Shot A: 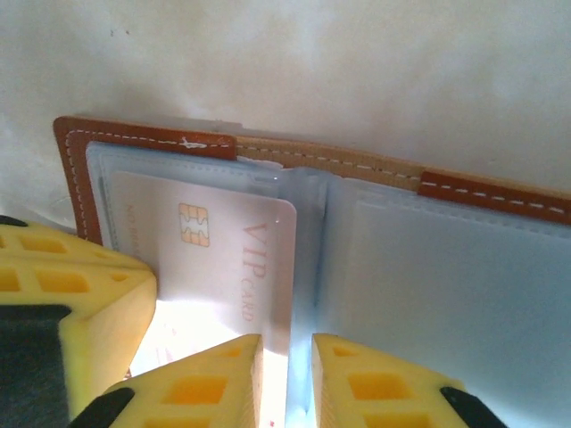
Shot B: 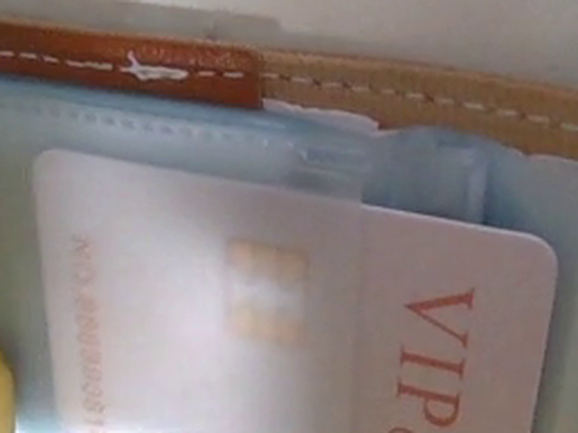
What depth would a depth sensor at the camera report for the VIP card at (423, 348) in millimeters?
85 millimeters
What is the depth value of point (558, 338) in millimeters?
81 millimeters
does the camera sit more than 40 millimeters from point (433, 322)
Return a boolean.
True
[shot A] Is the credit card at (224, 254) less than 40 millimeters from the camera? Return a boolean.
False
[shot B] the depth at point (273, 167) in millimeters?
85 millimeters
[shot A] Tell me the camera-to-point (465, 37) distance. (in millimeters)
65 millimeters
